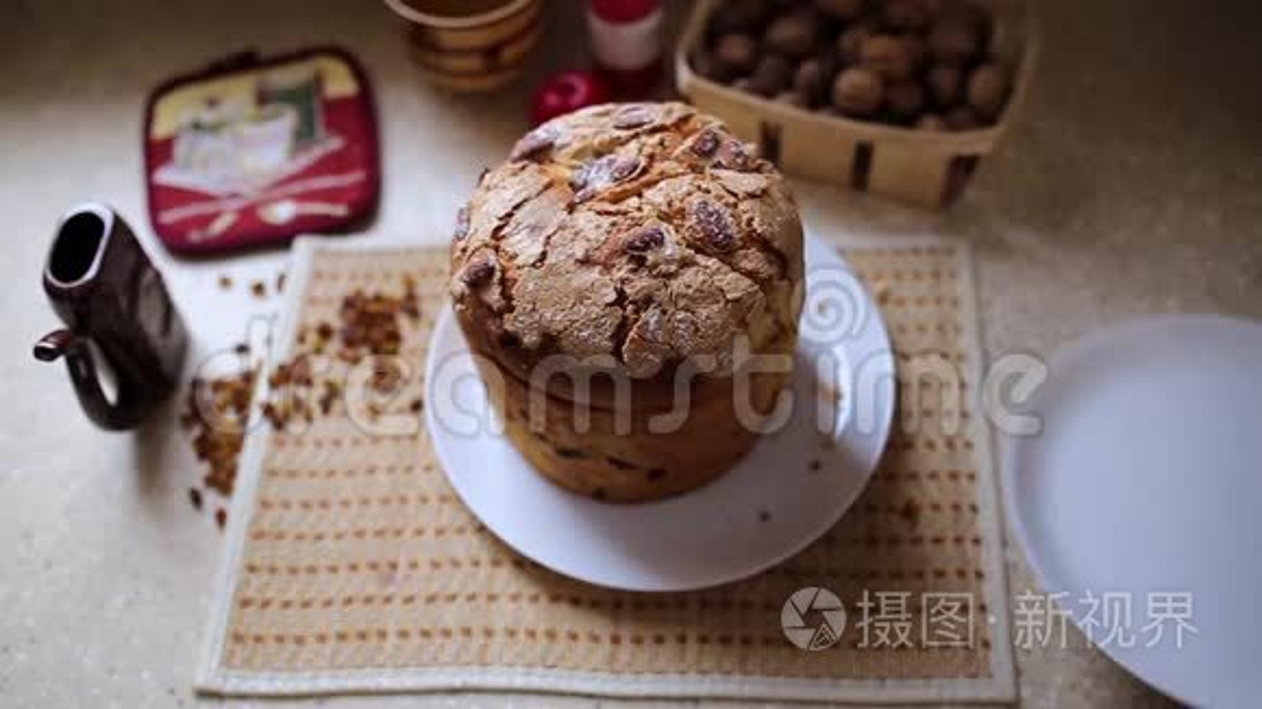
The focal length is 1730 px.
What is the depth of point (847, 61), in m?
1.072
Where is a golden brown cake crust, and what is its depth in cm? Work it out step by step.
Position in the image: (625, 244)
Opposite edges: (451, 257), (799, 231)
Size in the image = √((799 − 451)² + (257 − 231)²) = 349 px
Real size ≈ 16.8 cm
Depth = focal length × real size ÷ size in the image = 1730 × 16.8 ÷ 349 = 83.3 cm
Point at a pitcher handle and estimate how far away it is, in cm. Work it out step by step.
Position in the image: (88, 381)
Opposite edges: (48, 333), (129, 427)
Size in the image = √((129 − 48)² + (427 − 333)²) = 124 px
Real size ≈ 6.7 cm
Depth = focal length × real size ÷ size in the image = 1730 × 6.7 ÷ 124 = 93.5 cm
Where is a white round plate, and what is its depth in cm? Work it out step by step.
Position in the image: (714, 510)
Opposite edges: (471, 510), (888, 418)
Size in the image = √((888 − 471)² + (510 − 418)²) = 427 px
Real size ≈ 22.7 cm
Depth = focal length × real size ÷ size in the image = 1730 × 22.7 ÷ 427 = 92.0 cm
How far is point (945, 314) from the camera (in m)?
1.012
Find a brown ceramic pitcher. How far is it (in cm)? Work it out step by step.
Position in the image: (112, 318)
Opposite edges: (81, 205), (138, 423)
Size in the image = √((138 − 81)² + (423 − 205)²) = 225 px
Real size ≈ 12.3 cm
Depth = focal length × real size ÷ size in the image = 1730 × 12.3 ÷ 225 = 94.6 cm
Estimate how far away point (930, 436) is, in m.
0.968
